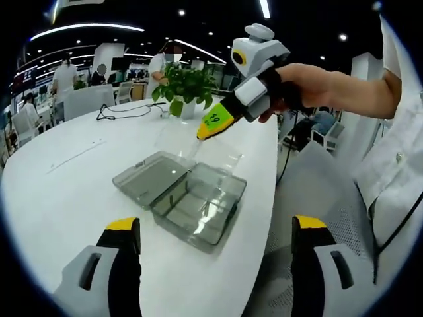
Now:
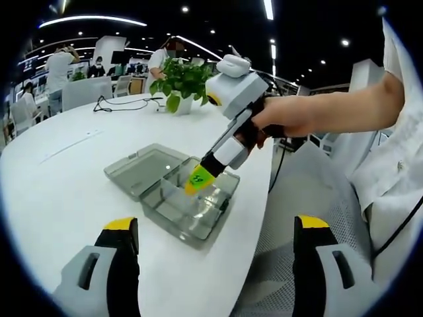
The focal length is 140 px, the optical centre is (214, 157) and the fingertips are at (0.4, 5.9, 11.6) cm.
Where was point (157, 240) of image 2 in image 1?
[168, 246]
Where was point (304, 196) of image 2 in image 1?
[309, 196]
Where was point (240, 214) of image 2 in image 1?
[248, 216]
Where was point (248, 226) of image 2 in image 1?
[256, 228]
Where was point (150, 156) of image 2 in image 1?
[156, 163]
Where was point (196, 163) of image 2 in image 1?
[203, 169]
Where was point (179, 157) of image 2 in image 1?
[186, 164]
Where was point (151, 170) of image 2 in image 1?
[158, 177]
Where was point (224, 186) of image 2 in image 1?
[232, 190]
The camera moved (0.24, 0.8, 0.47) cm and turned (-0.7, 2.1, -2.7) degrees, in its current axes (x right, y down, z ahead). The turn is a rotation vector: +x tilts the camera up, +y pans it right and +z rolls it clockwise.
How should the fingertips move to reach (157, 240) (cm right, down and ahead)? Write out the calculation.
Match in image 1: (168, 246)
Lens distortion: too large to triangulate
Estimated depth ≈ 17.0 cm
Right of the camera ≈ -8.5 cm
Down from the camera ≈ 12.4 cm
Offset = (right, down, depth) − fingertips = (-8.5, 12.4, 17.0) − (0.4, 5.9, 11.6) = (-8.9, 6.5, 5.4) cm
Would closing now pinch that exact spot? no
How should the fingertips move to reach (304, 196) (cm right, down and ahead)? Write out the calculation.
Match in image 1: (309, 196)
Lens distortion: too large to triangulate
Estimated depth ≈ 23.7 cm
Right of the camera ≈ 18.6 cm
Down from the camera ≈ 8.0 cm
Offset = (right, down, depth) − fingertips = (18.6, 8.0, 23.7) − (0.4, 5.9, 11.6) = (18.2, 2.1, 12.1) cm
Would closing now pinch that exact spot? no
